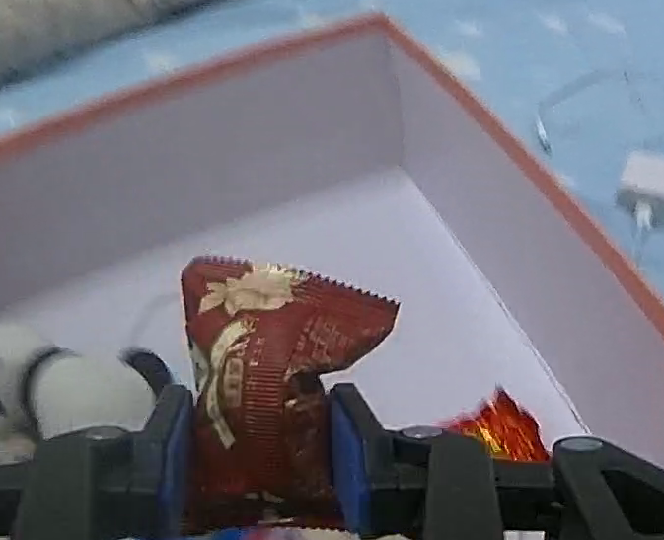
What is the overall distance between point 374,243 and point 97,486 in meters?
0.369

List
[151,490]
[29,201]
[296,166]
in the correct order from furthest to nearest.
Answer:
[296,166]
[29,201]
[151,490]

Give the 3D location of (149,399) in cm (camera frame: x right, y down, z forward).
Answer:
(-8.9, 6.5, 35.0)

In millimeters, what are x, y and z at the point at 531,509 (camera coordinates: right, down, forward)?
(26, 31, 89)

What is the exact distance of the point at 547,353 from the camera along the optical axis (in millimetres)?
362

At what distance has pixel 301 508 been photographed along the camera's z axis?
0.131 m

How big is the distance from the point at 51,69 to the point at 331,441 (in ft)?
1.963

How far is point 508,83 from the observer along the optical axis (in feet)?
1.777

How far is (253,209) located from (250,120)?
0.066 meters

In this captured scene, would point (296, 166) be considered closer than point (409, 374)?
No

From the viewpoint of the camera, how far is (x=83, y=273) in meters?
0.454

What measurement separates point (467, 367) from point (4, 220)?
27.8 centimetres

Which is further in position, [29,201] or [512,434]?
[29,201]

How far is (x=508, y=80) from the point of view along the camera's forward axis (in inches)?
21.42

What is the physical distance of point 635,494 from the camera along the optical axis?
8.2cm

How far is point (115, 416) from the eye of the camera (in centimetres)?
33.6

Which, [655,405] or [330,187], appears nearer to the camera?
[655,405]

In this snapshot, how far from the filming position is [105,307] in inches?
17.24

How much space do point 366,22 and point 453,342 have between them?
18.9 centimetres

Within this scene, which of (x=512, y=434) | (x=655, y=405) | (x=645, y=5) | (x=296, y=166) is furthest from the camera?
(x=645, y=5)

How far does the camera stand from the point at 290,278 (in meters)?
0.149

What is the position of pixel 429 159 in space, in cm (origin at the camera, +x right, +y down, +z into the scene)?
(5.9, -6.5, 43.1)

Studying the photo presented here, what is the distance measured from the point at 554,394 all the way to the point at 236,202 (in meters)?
0.230
